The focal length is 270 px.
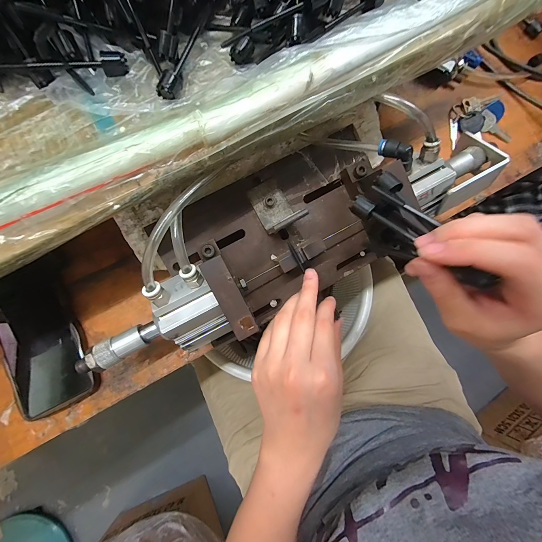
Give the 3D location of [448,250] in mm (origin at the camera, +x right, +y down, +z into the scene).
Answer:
(97, -11, 146)

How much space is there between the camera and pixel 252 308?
0.953 ft

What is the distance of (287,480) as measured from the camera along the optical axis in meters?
0.208

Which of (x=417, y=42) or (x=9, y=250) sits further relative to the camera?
(x=417, y=42)

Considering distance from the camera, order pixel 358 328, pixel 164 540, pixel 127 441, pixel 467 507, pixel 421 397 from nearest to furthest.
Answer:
pixel 467 507 < pixel 421 397 < pixel 358 328 < pixel 164 540 < pixel 127 441

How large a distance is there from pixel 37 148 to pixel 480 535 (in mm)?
416

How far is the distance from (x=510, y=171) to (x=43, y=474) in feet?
4.649

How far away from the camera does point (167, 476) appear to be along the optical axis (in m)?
0.961

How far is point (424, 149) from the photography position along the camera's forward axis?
24.6 cm

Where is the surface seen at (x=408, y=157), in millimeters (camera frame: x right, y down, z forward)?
(120, -100, 234)

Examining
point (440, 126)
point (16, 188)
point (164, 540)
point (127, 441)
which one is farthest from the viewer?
point (127, 441)

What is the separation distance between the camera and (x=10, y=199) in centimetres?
17.1

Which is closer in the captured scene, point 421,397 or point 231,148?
point 231,148

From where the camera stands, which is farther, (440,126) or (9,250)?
(440,126)

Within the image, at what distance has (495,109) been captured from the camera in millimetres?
356

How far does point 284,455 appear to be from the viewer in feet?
0.675

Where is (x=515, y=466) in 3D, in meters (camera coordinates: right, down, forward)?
(0.200, 0.160, 0.219)

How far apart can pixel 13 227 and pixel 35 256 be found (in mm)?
23

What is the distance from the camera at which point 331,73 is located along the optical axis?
0.200 m

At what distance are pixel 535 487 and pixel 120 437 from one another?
44.12 inches

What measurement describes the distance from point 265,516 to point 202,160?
0.940ft

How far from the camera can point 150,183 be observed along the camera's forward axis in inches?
7.55

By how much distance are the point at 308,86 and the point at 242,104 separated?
54 millimetres
